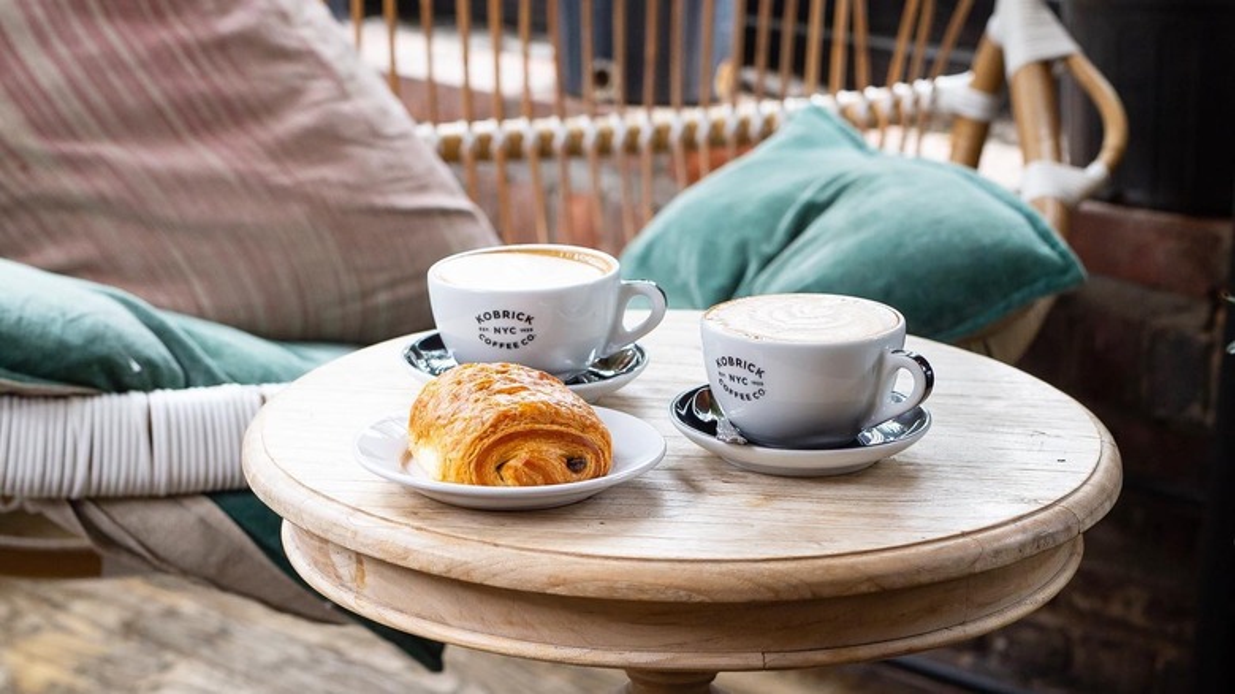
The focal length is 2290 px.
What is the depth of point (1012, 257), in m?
1.862
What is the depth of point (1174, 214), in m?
2.383
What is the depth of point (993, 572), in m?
1.237
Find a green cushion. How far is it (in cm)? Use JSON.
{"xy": [855, 233], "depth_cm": 189.9}
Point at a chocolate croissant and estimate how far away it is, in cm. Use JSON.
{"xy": [505, 428], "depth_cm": 124.3}
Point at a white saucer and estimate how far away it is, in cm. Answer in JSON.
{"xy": [472, 496], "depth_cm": 122.6}
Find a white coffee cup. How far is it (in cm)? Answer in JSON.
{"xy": [539, 305], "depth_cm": 137.7}
